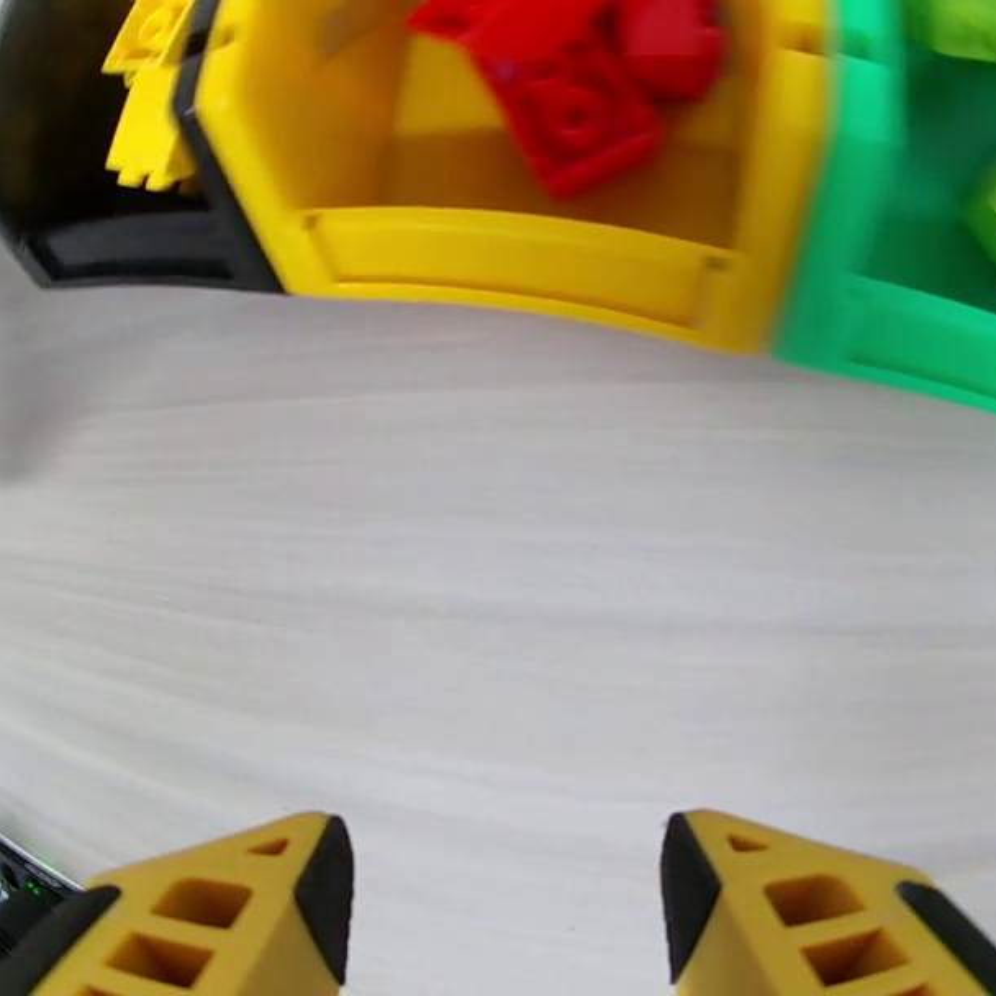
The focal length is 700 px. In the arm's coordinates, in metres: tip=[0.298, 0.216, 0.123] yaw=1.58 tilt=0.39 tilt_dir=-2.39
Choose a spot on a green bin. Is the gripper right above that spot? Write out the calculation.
Green bin: pixel (982, 362)
Going straight down, the gripper lands at: (635, 605)
Offset right in the picture: about 0.083 m
Offset up in the picture: about 0.071 m
Picture right, in the arm's axes = (cos(yaw), sin(yaw)) = (cos(1.58), sin(1.58)) = (-0.009, 1.000)
Picture up, in the arm's axes = (-sin(yaw), cos(yaw)) = (-1.000, -0.009)
Move = offset right * picture right + offset up * picture up = 0.083 * (-0.009, 1.000) + 0.071 * (-1.000, -0.009) = (-0.072, 0.082) m
New position = tip + move = (0.298, 0.216) + (-0.072, 0.082) = (0.226, 0.298) m
Length of the move = sqrt((-0.072)^2 + 0.082^2) = 0.109 m
Lined up (within 0.02 m)? 0.109 >= 0.02, so no
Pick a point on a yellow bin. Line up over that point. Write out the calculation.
Yellow bin: pixel (523, 264)
Going straight down, the gripper lands at: (635, 605)
Offset right in the picture: about -0.019 m
Offset up in the picture: about 0.089 m
Picture right, in the arm's axes = (cos(yaw), sin(yaw)) = (cos(1.58), sin(1.58)) = (-0.009, 1.000)
Picture up, in the arm's axes = (-sin(yaw), cos(yaw)) = (-1.000, -0.009)
Move = offset right * picture right + offset up * picture up = -0.019 * (-0.009, 1.000) + 0.089 * (-1.000, -0.009) = (-0.089, -0.020) m
New position = tip + move = (0.298, 0.216) + (-0.089, -0.020) = (0.209, 0.196) m
Length of the move = sqrt((-0.089)^2 + (-0.020)^2) = 0.091 m
Lined up to begin with (within 0.02 m)? 0.091 >= 0.02, so no
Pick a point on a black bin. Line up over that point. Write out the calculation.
Black bin: pixel (113, 248)
Going straight down, the gripper lands at: (635, 605)
Offset right in the picture: about -0.149 m
Offset up in the picture: about 0.111 m
Picture right, in the arm's axes = (cos(yaw), sin(yaw)) = (cos(1.58), sin(1.58)) = (-0.009, 1.000)
Picture up, in the arm's axes = (-sin(yaw), cos(yaw)) = (-1.000, -0.009)
Move = offset right * picture right + offset up * picture up = -0.149 * (-0.009, 1.000) + 0.111 * (-1.000, -0.009) = (-0.110, -0.150) m
New position = tip + move = (0.298, 0.216) + (-0.110, -0.150) = (0.188, 0.066) m
Length of the move = sqrt((-0.110)^2 + (-0.150)^2) = 0.186 m
Lined up to begin with (within 0.02 m)? 0.186 >= 0.02, so no
